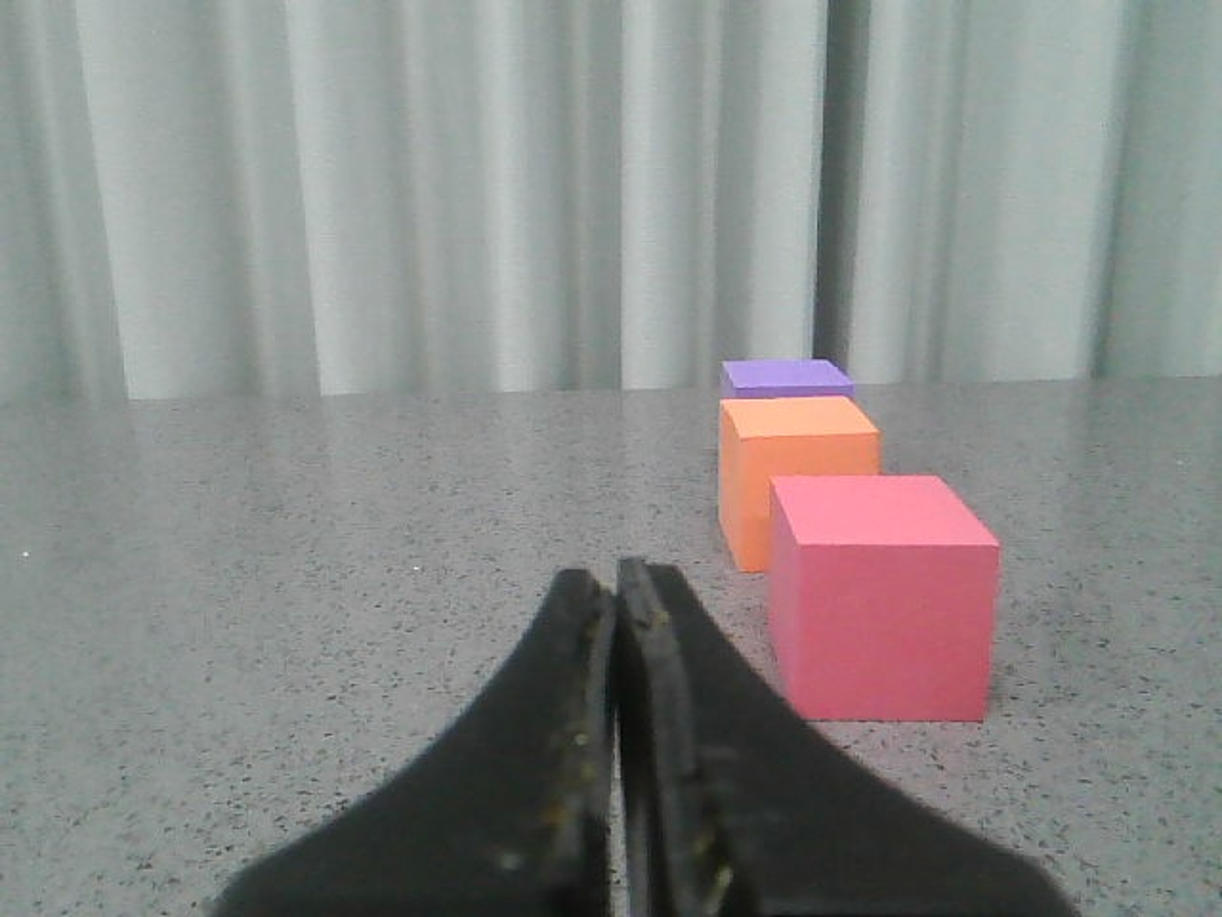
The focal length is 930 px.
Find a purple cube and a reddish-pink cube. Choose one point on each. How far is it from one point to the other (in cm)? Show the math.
Purple cube: pixel (745, 377), depth ≈ 49.3 cm
Reddish-pink cube: pixel (884, 564), depth ≈ 28.4 cm
Offset in the image plane ≈ 6.6 cm
Depth offset = 49.3 - 28.4 = 20.9 cm
Total distance = sqrt(offset in the image plane^2 + depth offset^2) = sqrt(6.6^2 + 20.9^2) = 21.9 cm
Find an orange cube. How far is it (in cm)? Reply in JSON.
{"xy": [770, 434], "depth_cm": 39.1}
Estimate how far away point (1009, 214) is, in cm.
70.8
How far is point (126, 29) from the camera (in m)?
0.657
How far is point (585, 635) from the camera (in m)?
0.100
